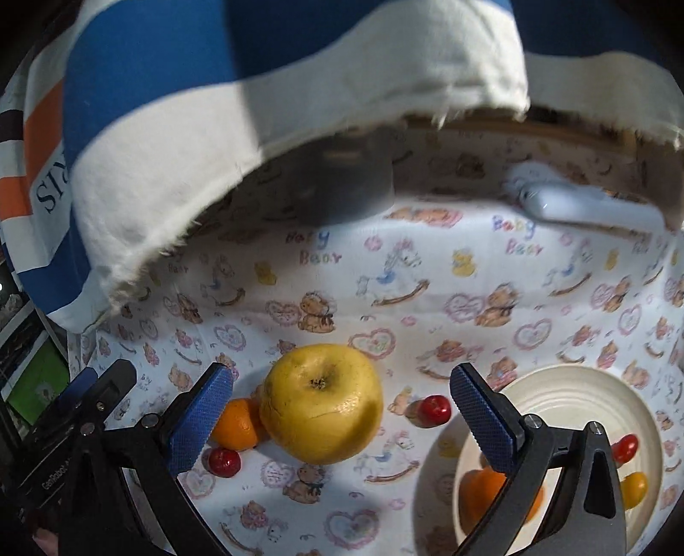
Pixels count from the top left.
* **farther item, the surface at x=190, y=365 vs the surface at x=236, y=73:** the surface at x=190, y=365
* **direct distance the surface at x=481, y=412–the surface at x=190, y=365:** 292mm
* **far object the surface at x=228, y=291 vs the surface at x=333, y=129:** the surface at x=228, y=291
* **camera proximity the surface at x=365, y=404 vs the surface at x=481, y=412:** the surface at x=481, y=412
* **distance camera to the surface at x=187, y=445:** 62mm
